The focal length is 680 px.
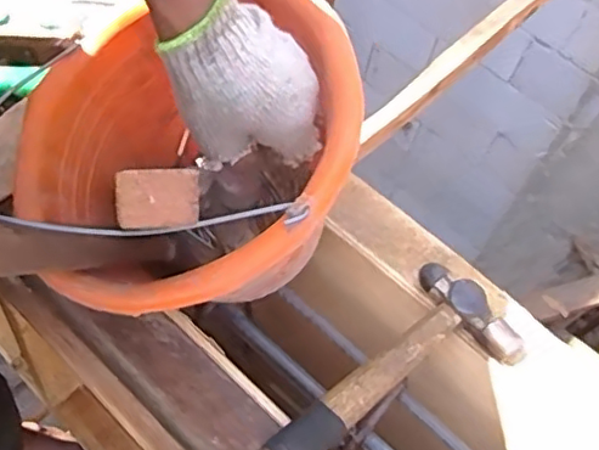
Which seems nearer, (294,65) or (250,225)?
(294,65)

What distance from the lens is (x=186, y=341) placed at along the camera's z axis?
52.7 cm

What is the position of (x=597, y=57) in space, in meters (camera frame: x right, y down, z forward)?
(0.881, -0.492, 2.155)

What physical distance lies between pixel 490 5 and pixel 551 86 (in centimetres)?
35.0

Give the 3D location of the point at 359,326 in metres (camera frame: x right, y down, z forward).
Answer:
(0.056, 0.097, 0.654)

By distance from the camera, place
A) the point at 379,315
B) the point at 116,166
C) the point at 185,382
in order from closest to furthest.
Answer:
the point at 185,382, the point at 116,166, the point at 379,315

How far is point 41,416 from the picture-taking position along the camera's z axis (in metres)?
1.024

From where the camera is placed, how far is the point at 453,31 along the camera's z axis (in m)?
2.319

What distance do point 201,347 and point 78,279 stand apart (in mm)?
131

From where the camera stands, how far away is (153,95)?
1.932 feet

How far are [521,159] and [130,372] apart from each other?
2.329 m

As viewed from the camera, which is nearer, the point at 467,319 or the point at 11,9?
the point at 467,319

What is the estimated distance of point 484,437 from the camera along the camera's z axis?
62.4 centimetres

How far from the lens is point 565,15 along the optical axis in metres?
2.157

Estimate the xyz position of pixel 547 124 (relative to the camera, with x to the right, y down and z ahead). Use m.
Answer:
(0.835, -0.335, 2.423)

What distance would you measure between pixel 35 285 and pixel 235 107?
10.88 inches

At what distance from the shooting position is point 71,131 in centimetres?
51.0

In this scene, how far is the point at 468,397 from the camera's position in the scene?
61.0 centimetres

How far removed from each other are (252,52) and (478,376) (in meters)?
0.331

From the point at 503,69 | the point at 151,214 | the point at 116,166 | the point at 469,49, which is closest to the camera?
the point at 151,214

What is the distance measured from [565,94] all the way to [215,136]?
6.917ft

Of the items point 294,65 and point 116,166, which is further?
point 116,166

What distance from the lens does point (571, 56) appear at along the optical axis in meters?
2.217
